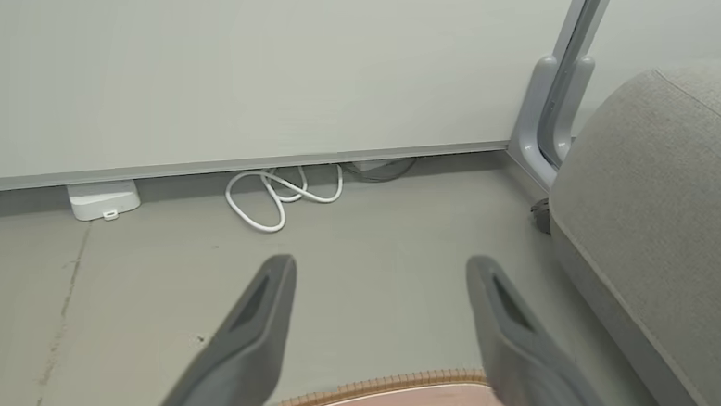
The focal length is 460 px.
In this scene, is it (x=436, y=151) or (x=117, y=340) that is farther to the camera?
(x=436, y=151)

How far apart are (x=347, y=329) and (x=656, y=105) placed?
17.62 inches

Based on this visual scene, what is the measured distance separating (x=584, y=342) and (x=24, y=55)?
79.8 centimetres

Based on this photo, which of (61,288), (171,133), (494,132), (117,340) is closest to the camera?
(117,340)

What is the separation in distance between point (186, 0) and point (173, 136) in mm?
190

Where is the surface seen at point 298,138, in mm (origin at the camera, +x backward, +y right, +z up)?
(-731, -94, 100)

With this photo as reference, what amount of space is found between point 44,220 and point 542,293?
0.756 m

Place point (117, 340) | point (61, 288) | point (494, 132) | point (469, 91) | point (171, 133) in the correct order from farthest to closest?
point (494, 132) → point (469, 91) → point (171, 133) → point (61, 288) → point (117, 340)

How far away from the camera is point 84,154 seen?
65.7 centimetres

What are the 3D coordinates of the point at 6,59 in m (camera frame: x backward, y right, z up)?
(-0.562, -0.414, 0.168)

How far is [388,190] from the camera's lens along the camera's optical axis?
2.701 feet

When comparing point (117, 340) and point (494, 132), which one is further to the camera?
point (494, 132)

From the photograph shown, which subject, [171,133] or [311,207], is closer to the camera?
[171,133]

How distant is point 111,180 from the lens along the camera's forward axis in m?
0.691

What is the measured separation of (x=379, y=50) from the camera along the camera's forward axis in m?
0.673

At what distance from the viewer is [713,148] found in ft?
1.310

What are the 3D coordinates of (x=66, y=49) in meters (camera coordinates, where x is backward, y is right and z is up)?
(-0.571, -0.349, 0.182)

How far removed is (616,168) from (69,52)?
663 millimetres

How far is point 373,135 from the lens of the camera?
765 millimetres

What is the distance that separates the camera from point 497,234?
2.467ft

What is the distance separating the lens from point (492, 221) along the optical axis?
779 millimetres

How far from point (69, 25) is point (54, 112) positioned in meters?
0.121

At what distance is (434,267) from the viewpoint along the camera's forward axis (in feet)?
2.238
